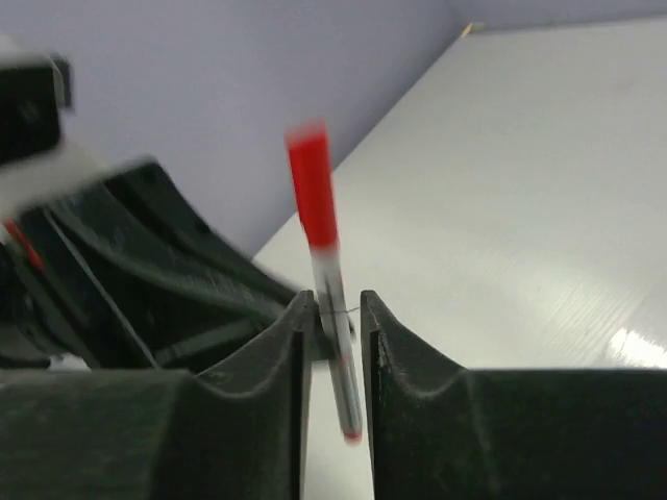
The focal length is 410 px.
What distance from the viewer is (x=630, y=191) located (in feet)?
1.288

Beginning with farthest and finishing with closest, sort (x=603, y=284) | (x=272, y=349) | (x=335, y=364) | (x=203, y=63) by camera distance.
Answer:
(x=203, y=63) > (x=603, y=284) > (x=335, y=364) > (x=272, y=349)

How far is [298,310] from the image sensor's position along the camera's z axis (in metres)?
0.131

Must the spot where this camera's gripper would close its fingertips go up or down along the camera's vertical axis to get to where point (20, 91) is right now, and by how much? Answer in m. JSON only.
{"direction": "up", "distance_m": 0.075}

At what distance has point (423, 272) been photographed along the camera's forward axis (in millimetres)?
487

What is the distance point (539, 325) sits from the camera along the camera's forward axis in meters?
0.367

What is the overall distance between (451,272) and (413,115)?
369 mm

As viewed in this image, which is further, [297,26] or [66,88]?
[297,26]

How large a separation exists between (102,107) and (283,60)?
290 mm

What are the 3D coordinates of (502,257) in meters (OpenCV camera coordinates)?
(0.173, 0.002, 0.433)

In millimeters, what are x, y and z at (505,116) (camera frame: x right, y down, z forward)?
(232, -195, 569)

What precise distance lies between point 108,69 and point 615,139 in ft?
2.134

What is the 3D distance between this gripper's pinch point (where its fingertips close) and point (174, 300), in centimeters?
6.8

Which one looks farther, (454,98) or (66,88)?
(454,98)

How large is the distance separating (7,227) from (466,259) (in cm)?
40.9

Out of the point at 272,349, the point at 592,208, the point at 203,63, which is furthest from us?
the point at 203,63

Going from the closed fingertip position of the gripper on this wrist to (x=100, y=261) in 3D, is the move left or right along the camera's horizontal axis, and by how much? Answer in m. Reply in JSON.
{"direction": "left", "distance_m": 0.092}

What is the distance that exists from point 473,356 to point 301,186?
315mm

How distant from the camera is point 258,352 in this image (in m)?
0.090

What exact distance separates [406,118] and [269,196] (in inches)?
11.20

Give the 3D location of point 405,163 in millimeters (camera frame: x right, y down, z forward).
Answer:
(103, -146, 644)

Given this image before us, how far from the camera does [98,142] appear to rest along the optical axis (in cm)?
59.3

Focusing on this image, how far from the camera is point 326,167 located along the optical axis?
0.126m

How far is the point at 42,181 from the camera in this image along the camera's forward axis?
16.4 cm

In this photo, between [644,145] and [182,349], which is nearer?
[182,349]

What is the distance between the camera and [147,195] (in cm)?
17.5

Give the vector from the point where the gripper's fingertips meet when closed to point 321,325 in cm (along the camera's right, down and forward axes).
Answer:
(-0.6, 1.1, 0.9)
